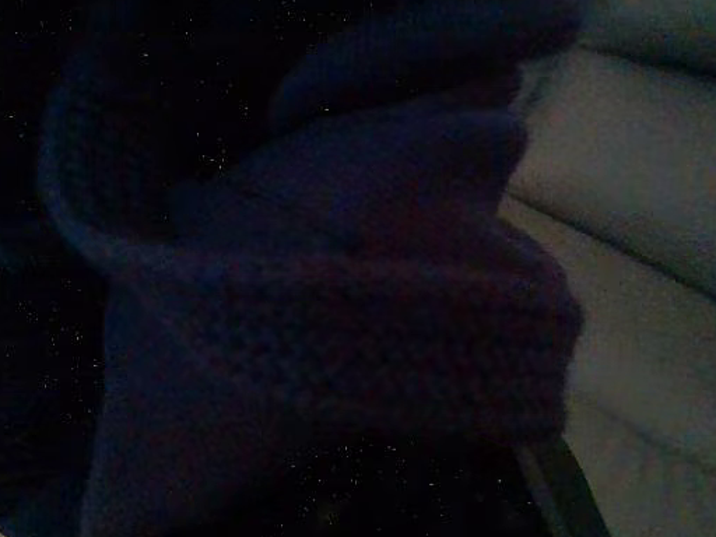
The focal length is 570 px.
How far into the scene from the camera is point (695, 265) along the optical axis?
0.69m

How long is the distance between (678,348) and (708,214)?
19.1 cm

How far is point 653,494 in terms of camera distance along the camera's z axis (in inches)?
17.09

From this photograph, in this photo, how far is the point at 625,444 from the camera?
47.2 cm

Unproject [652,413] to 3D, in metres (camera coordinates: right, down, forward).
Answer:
(0.260, 0.128, 0.511)

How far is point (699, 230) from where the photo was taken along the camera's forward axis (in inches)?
26.87

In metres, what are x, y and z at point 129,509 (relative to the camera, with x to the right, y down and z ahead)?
(-0.024, 0.025, 0.058)

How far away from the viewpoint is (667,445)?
48.2 centimetres

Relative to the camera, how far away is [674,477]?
17.82 inches

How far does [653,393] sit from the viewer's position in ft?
1.74

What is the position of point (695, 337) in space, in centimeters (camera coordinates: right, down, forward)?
(35.2, 7.2, 60.6)

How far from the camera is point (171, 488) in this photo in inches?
2.25

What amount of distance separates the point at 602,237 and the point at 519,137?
0.74 metres

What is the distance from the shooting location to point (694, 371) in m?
0.56
